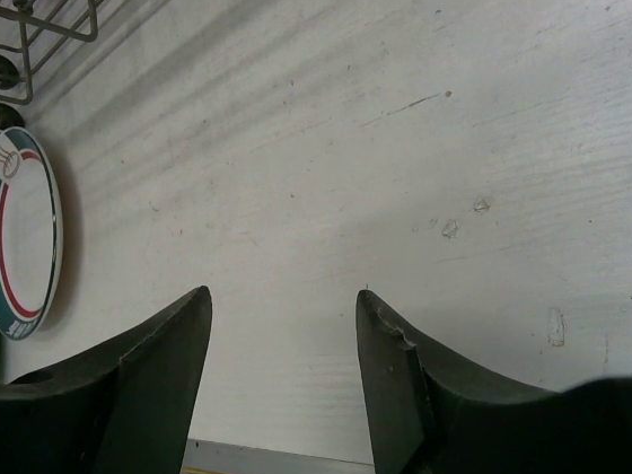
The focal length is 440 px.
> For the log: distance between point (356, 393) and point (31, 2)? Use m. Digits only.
0.41
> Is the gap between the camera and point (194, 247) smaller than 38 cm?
yes
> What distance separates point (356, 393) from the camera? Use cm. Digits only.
21
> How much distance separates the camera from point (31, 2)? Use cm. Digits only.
37
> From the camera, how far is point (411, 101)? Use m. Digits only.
0.19
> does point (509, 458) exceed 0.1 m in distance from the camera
no
